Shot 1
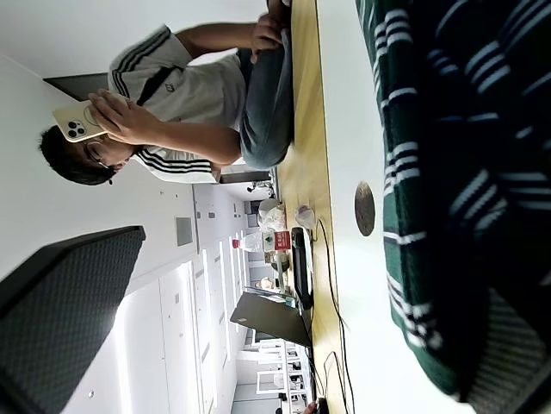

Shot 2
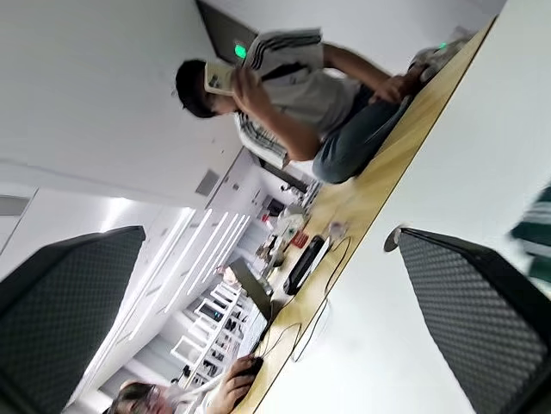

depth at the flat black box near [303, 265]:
770 mm
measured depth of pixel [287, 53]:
1024 mm
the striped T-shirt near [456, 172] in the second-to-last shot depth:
96 mm
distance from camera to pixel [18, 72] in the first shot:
1881 mm
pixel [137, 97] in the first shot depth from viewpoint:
883 mm
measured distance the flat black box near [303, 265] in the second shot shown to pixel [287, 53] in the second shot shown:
825 mm
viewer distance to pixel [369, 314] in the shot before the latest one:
243 mm
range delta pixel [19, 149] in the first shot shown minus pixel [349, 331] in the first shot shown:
1539 mm
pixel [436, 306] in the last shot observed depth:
73 mm
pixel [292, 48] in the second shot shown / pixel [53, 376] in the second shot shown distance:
1200 mm
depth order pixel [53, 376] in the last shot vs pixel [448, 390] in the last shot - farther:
pixel [448, 390] in the last shot
